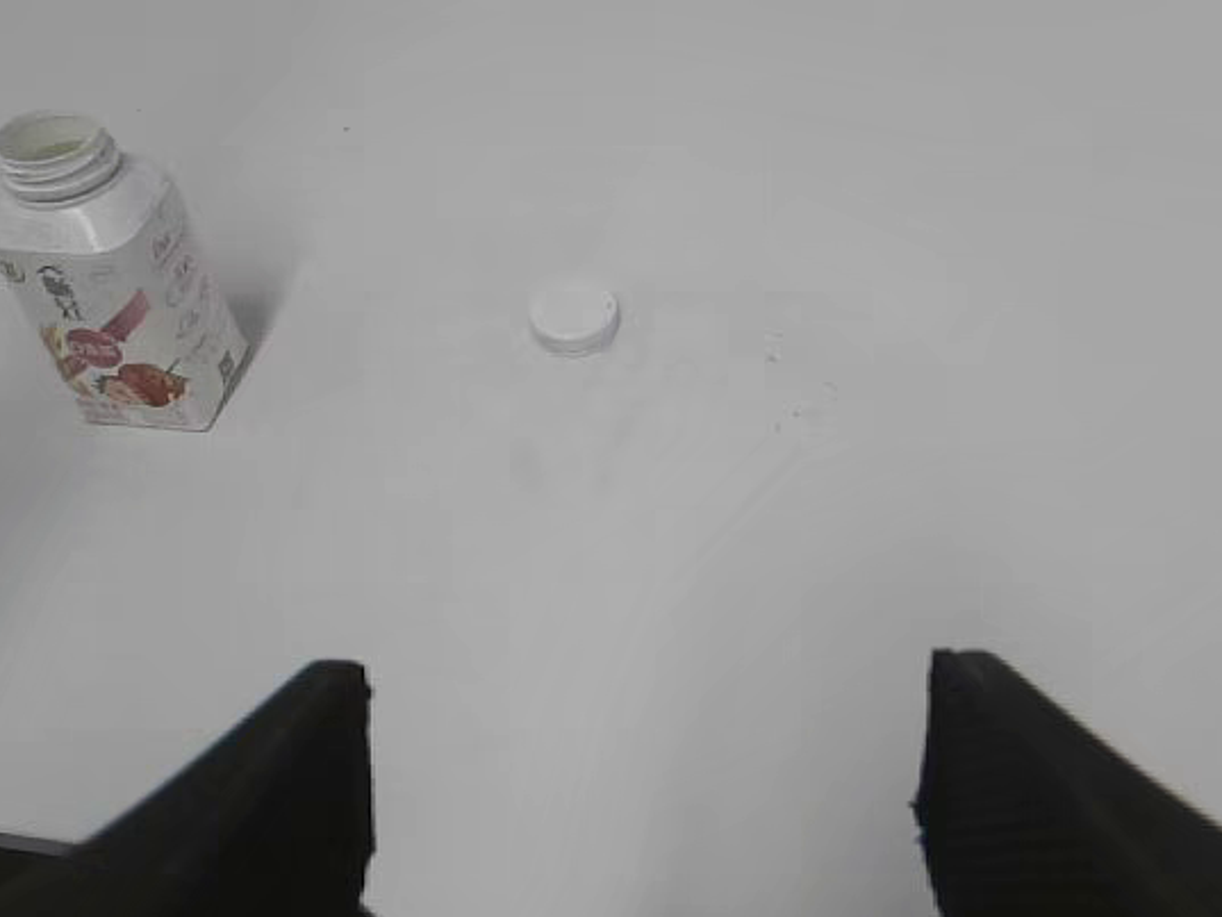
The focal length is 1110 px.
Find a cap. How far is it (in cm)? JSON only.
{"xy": [574, 317], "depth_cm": 48.9}
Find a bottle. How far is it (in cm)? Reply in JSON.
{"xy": [110, 283], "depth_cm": 40.3}
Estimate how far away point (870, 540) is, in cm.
41.6
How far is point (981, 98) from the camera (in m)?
0.579
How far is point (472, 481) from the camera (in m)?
0.440
